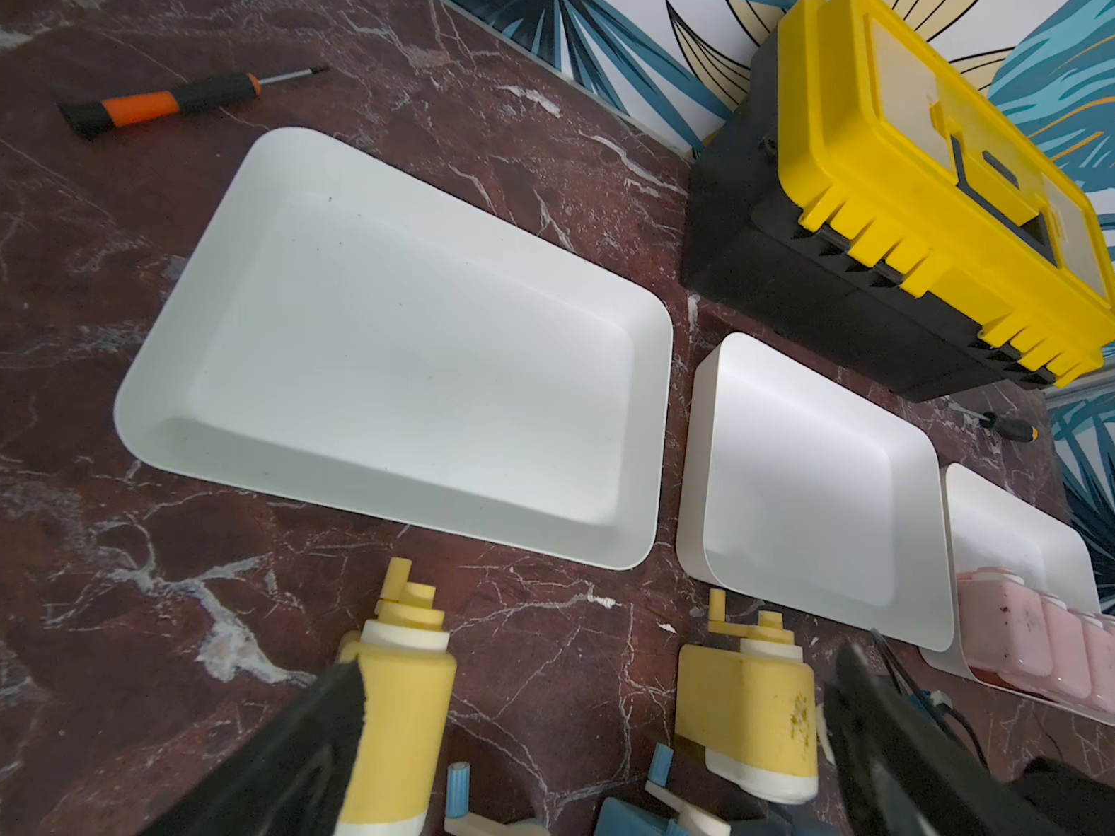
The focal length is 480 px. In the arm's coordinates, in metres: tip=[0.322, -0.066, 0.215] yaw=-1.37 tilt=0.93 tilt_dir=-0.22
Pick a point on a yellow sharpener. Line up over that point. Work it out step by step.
Yellow sharpener: at (400, 721)
Spot straight below the gripper: (445, 637)
Error right in the picture ≈ -0.015 m
Error up in the picture ≈ -0.025 m
Picture right, in the arm's axes = (cos(yaw), sin(yaw)) = (cos(-1.37), sin(-1.37)) = (0.199, -0.980)
Picture up, in the arm's axes = (-sin(yaw), cos(yaw)) = (0.980, 0.199)
Move = error right × picture right + error up × picture up = -0.015 × (0.199, -0.980) + (-0.025) × (0.980, 0.199) = (-0.027, 0.010) m
Target = tip + move = (0.322, -0.066) + (-0.027, 0.010) = (0.295, -0.056) m
Length of the move = √((-0.027)² + 0.010²) = 0.029 m
Lined up before the move (within 0.02 m)? 0.029 ≥ 0.02, so no
